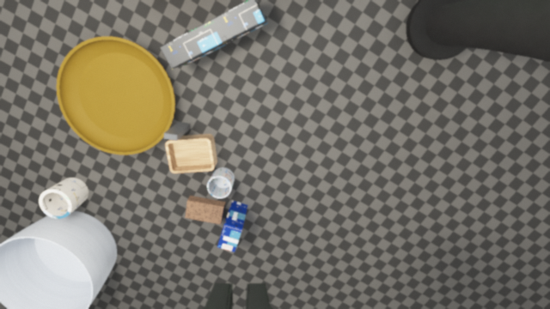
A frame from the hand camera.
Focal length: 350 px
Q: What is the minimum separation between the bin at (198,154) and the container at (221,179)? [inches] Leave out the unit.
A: 0.3
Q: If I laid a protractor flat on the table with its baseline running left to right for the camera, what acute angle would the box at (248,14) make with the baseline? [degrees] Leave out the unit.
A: 26
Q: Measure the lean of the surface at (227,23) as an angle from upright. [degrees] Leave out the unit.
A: 90
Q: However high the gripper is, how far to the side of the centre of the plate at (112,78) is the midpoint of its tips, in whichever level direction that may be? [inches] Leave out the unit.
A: 8.9
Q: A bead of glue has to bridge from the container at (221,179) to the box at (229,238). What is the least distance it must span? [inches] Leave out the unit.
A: 0.9
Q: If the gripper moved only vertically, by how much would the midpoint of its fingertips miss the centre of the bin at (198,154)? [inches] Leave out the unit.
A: 5.5
